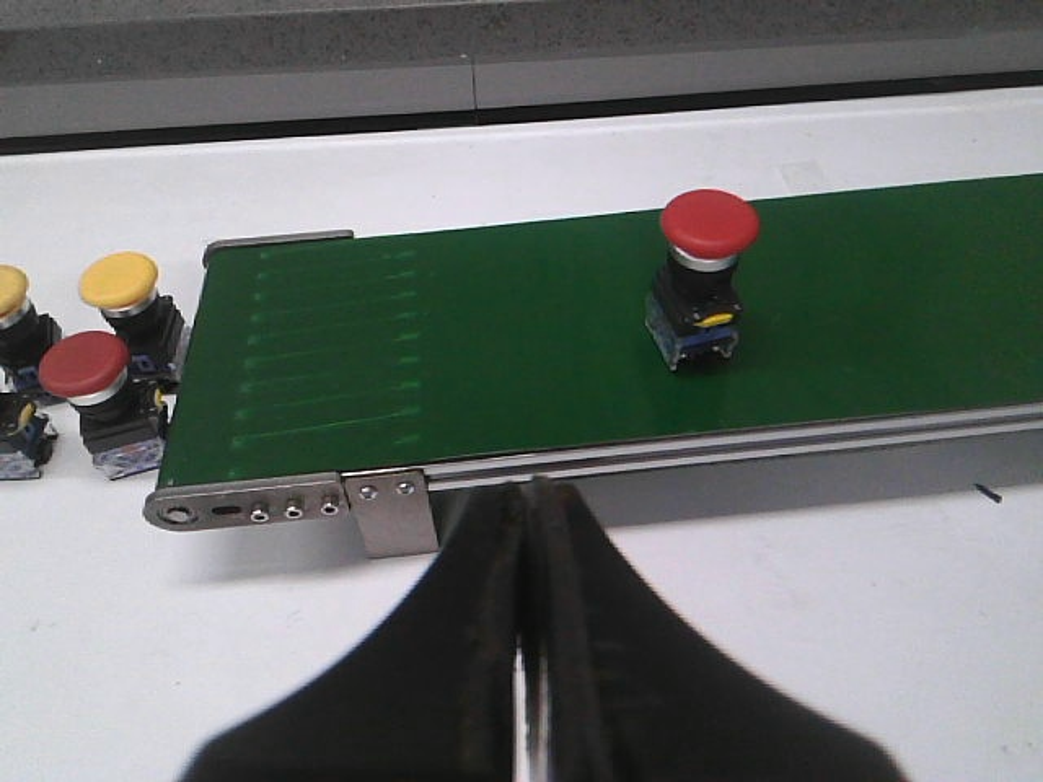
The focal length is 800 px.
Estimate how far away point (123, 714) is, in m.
0.340
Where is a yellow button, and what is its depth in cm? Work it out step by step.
Location: (118, 281)
Endpoints: (80, 281), (155, 281)
Size in the image = 155 − 80 = 75 px
Actual size ≈ 3.6 cm
Distance from the camera = focal length × actual size ÷ size in the image = 800 × 3.6 ÷ 75 = 38.4 cm
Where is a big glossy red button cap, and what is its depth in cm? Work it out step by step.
Location: (708, 224)
Endpoints: (660, 224), (758, 224)
Size in the image = 758 − 660 = 98 px
Actual size ≈ 3.8 cm
Distance from the camera = focal length × actual size ÷ size in the image = 800 × 3.8 ÷ 98 = 31.0 cm
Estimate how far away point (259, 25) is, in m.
0.542
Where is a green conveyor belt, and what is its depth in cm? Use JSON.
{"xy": [418, 349], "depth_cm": 37.6}
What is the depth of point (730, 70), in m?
0.605
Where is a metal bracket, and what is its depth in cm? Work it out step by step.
Location: (388, 504)
Endpoints: (356, 517), (429, 507)
Size in the image = √((429 − 356)² + (517 − 507)²) = 74 px
Actual size ≈ 3.2 cm
Distance from the camera = focal length × actual size ÷ size in the image = 800 × 3.2 ÷ 74 = 34.6 cm
